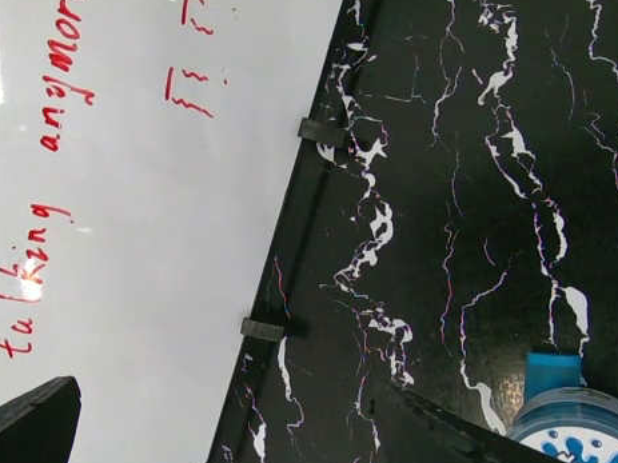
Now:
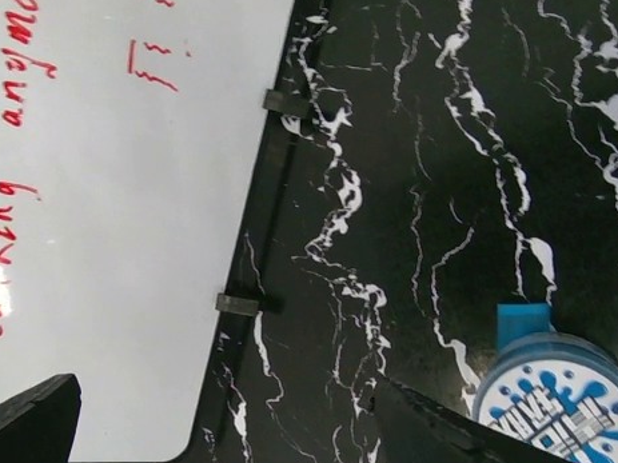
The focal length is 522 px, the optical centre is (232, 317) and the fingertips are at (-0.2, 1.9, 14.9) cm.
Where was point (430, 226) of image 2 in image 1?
[462, 265]
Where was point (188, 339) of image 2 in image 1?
[212, 360]
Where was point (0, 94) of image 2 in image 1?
[39, 119]
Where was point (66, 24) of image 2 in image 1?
[106, 51]
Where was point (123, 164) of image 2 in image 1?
[156, 189]
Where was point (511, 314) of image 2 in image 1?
[541, 363]
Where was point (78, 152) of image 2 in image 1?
[112, 177]
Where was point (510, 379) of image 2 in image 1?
[535, 441]
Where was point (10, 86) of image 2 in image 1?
[49, 112]
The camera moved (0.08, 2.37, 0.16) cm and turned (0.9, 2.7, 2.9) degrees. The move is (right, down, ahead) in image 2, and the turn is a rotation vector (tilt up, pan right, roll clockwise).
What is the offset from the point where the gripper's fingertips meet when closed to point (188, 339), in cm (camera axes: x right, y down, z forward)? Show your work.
Same point in image 1: (212, 360)
Lens distortion: small
Without the rotation = (212, 360) rotated by (-0.9, -2.7, -2.9) degrees = (190, 370)
Shift in y = 370 - 339 = 31 px
Pixels from centre = 370 - 317 = 53 px
Depth = (focal length * move down - pixels from centre * move ahead) / shift = (522 * 2.37 - 53 * 0.16) / 31 = (1237.14 - 8.48) / 31 = 1228.66 / 31 = 39.6 cm
Right of the camera = (x - centre x) * depth / focal length = (188 - 232) * 39.6 / 522 = -3.3 cm
Down from the camera = (y - centre y) * depth / focal length = (339 - 317) * 39.6 / 522 = 1.7 cm
From the fingertips = (right, down, depth) - fingertips = (-3.3, 1.7, 39.6) - (-0.2, 1.9, 14.9) = (-3.1, -0.2, 24.7) cm
If I closed now, would that point be between the fingertips? no
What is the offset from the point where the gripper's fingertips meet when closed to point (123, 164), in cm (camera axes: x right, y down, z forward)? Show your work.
Same point in image 1: (156, 189)
Lens distortion: small
Without the rotation = (156, 189) rotated by (-0.9, -2.7, -2.9) degrees = (125, 201)
Shift in y = 201 - 164 = 37 px
Pixels from centre = 201 - 317 = -116 px
Depth = (focal length * move down - pixels from centre * move ahead) / shift = (522 * 2.37 - (-116) * 0.16) / 37 = (1237.14 - (-18.56)) / 37 = 1255.7 / 37 = 33.9 cm
Right of the camera = (x - centre x) * depth / focal length = (123 - 232) * 33.9 / 522 = -7.1 cm
Down from the camera = (y - centre y) * depth / focal length = (164 - 317) * 33.9 / 522 = -9.9 cm
From the fingertips = (right, down, depth) - fingertips = (-7.1, -9.9, 33.9) - (-0.2, 1.9, 14.9) = (-6.9, -11.8, 19.0) cm
If I closed now, would that point be between the fingertips? no
